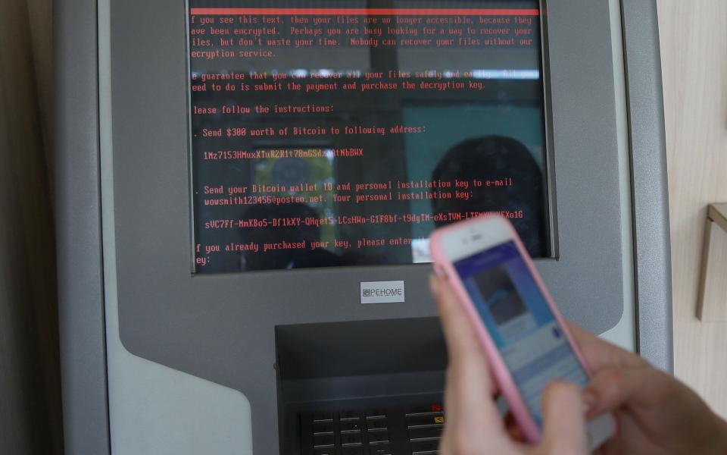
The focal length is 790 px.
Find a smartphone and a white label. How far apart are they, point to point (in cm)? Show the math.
Smartphone: at (513, 317), depth ≈ 43.0 cm
White label: at (382, 292), depth ≈ 59.5 cm
Offset in the image plane ≈ 6.8 cm
Depth offset = 59.5 - 43.0 = 16.5 cm
Distance = √(offset in the image plane² + depth offset²) = √(6.8² + 16.5²) = 17.8 cm
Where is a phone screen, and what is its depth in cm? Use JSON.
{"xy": [520, 321], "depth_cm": 43.2}
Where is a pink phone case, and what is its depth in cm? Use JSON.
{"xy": [482, 330], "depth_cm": 40.7}
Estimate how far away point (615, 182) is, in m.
0.617
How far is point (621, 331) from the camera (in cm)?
61.8
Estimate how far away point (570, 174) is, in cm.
61.7
